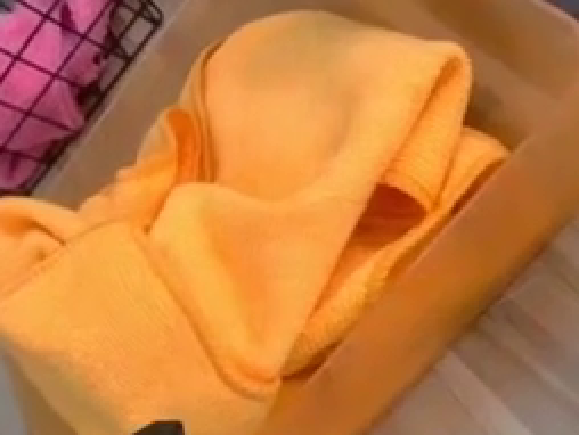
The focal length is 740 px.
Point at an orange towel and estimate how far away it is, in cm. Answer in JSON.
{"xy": [169, 297], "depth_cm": 23.8}
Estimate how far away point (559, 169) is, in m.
0.24
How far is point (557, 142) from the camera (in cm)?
22.1
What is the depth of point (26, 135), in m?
0.46
